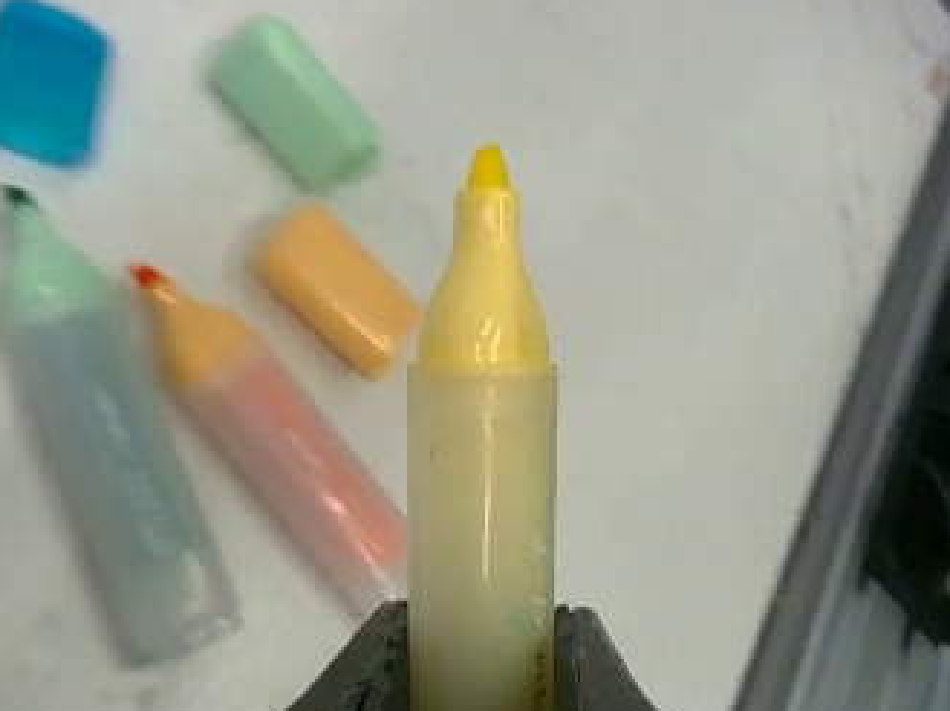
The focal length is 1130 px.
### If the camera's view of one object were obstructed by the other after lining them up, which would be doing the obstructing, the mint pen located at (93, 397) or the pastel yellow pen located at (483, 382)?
The pastel yellow pen

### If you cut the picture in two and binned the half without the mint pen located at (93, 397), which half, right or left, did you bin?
Right

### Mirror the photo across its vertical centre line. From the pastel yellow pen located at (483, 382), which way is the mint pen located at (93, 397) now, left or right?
Right

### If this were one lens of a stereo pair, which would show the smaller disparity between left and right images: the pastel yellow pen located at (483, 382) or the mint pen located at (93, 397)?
The mint pen

